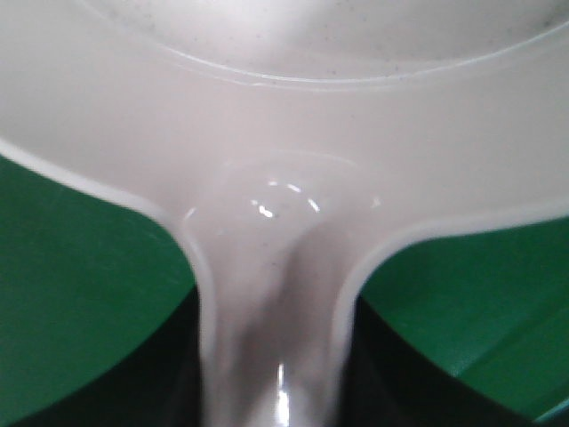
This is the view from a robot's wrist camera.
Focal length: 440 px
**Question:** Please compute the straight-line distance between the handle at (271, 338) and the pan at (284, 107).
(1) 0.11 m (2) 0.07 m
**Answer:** (2)

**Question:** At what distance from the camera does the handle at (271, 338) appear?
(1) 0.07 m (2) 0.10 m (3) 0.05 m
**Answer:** (2)

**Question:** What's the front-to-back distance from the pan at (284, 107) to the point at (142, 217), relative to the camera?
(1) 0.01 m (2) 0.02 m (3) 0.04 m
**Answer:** (3)

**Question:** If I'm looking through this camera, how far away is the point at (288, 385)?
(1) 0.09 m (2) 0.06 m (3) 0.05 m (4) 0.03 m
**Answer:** (1)

